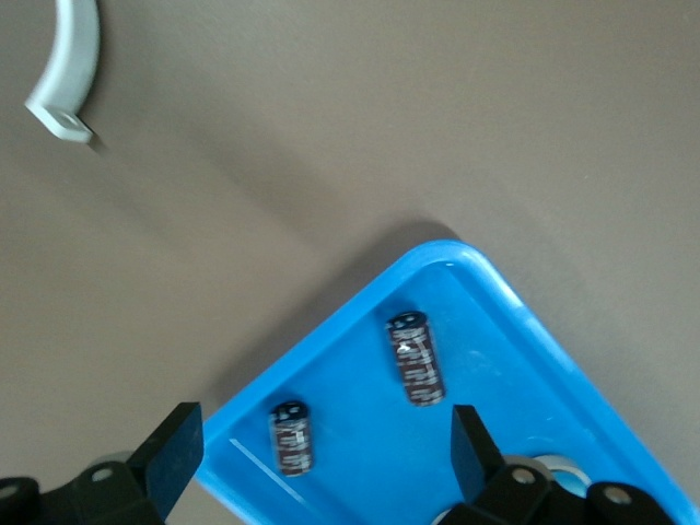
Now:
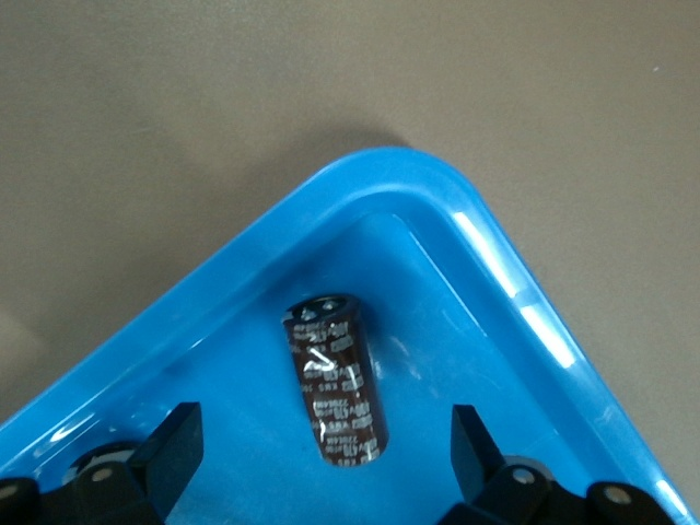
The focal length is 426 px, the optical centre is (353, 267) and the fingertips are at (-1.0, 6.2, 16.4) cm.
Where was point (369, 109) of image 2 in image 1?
[425, 211]
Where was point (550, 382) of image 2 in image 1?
[551, 371]
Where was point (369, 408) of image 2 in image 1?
[436, 373]
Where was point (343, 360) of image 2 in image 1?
[421, 347]
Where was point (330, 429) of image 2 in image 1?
[414, 386]
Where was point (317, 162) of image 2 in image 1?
[401, 248]
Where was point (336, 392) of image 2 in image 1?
[417, 365]
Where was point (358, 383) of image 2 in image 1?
[429, 359]
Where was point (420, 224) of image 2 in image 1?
[459, 273]
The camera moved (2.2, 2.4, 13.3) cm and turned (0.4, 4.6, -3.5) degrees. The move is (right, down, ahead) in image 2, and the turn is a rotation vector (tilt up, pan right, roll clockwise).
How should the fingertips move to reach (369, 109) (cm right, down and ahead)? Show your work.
Same point in image 1: (425, 211)
Lens distortion: small
Without the rotation = (425, 211) rotated by (-0.4, -4.6, 3.5) degrees = (393, 218)
Disparity in y = 218 - 109 = 109 px
Pixels from centre = 218 - 267 = -49 px
Depth = (focal length * move down - pixels from centre * move ahead) / disparity = (426 * 2.4 - (-49) * 13.3) / 109 = (1022.4 - (-651.7)) / 109 = 1674.1 / 109 = 15.4 cm
Right of the camera = (x - centre x) * depth / focal length = (369 - 353) * 15.4 / 426 = 0.6 cm
Down from the camera = (y - centre y) * depth / focal length = (109 - 267) * 15.4 / 426 = -5.7 cm
Offset = (right, down, depth) - fingertips = (0.6, -5.7, 15.4) - (-1.0, 6.2, 16.4) = (1.6, -11.9, -1.0) cm
Between the fingers? no
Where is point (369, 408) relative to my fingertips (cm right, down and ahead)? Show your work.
Same point in image 1: (436, 373)
Lens distortion: small
Without the rotation = (436, 373) rotated by (-0.4, -4.6, 3.5) degrees = (394, 379)
Disparity in y = 379 - 408 = -29 px
Pixels from centre = 379 - 267 = 112 px
Depth = (focal length * move down - pixels from centre * move ahead) / disparity = (426 * 2.4 - 112 * 13.3) / (-29) = (1022.4 - 1489.6) / (-29) = -467.2 / (-29) = 16.1 cm
Right of the camera = (x - centre x) * depth / focal length = (369 - 353) * 16.1 / 426 = 0.6 cm
Down from the camera = (y - centre y) * depth / focal length = (408 - 267) * 16.1 / 426 = 5.3 cm
Offset = (right, down, depth) - fingertips = (0.6, 5.3, 16.1) - (-1.0, 6.2, 16.4) = (1.6, -0.9, -0.3) cm
Between the fingers? yes
